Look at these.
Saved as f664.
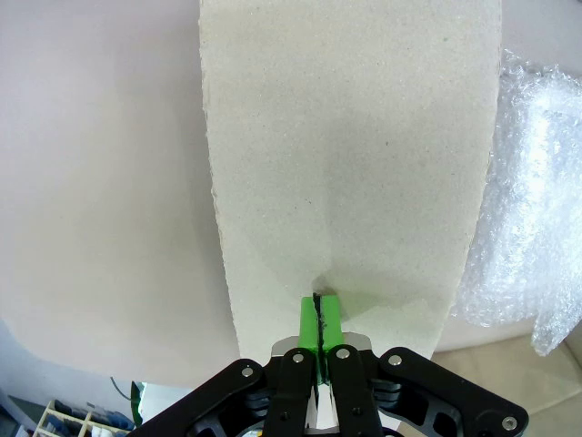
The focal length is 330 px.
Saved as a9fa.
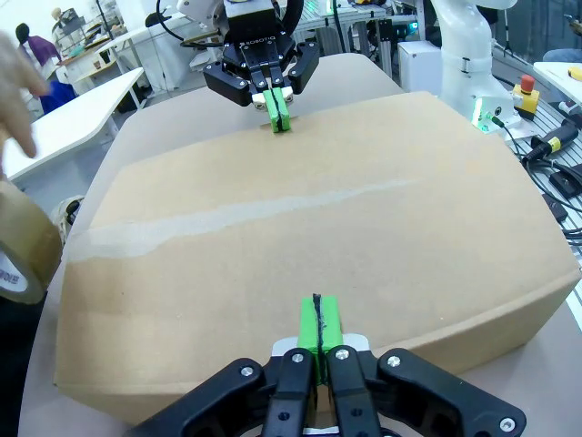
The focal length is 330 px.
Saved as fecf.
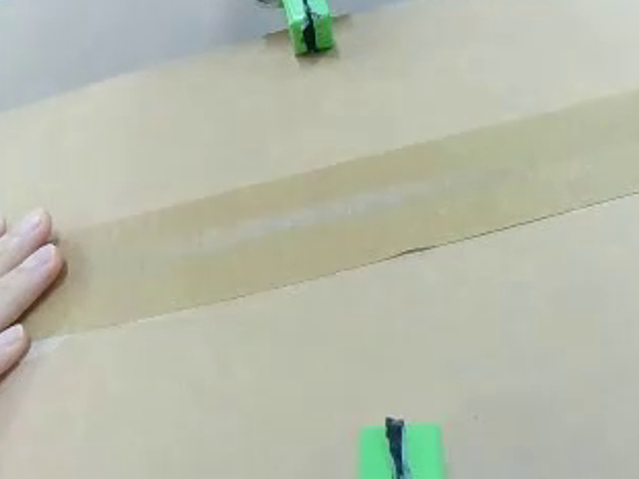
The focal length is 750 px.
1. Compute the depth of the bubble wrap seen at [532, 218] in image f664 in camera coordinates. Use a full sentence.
The bubble wrap seen at [532, 218] in image f664 is at a depth of 21.4 cm.
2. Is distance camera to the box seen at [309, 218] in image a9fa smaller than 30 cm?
yes
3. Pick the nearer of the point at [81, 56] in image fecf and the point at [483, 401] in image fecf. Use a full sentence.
Of the point at [483, 401] in image fecf and the point at [81, 56] in image fecf, the one nearer the lens is the point at [483, 401] in image fecf.
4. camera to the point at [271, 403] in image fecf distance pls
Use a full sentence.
Seen from the camera, the point at [271, 403] in image fecf lies at a depth of 19.1 cm.
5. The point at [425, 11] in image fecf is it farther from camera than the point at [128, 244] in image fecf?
yes
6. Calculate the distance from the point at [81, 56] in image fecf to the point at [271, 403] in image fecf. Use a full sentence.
As the crow flies, the point at [81, 56] in image fecf to the point at [271, 403] in image fecf is 48.3 cm.
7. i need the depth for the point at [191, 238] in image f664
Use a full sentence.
The point at [191, 238] in image f664 lies at roughly 24.2 cm from the camera.
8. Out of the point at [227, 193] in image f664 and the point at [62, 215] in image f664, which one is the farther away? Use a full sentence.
Of the point at [227, 193] in image f664 and the point at [62, 215] in image f664, the one farther from the camera is the point at [62, 215] in image f664.
